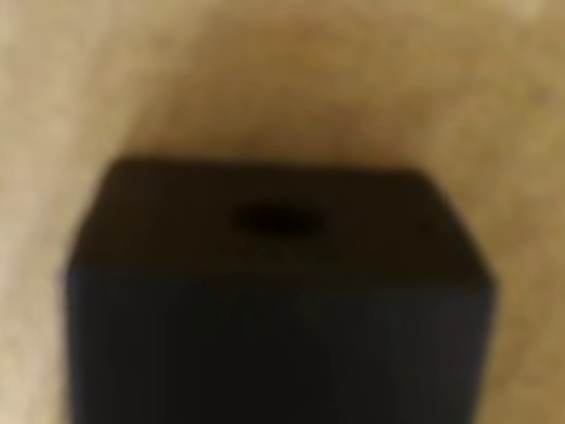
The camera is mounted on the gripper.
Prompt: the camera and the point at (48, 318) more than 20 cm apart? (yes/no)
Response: No

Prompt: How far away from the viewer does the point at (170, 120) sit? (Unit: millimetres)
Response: 104 mm

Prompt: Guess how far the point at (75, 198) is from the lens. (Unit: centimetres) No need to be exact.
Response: 11 cm

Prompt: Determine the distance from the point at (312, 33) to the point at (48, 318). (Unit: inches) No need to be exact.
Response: 1 in

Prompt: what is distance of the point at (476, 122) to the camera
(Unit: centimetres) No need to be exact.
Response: 11 cm

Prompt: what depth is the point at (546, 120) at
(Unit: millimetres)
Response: 107 mm

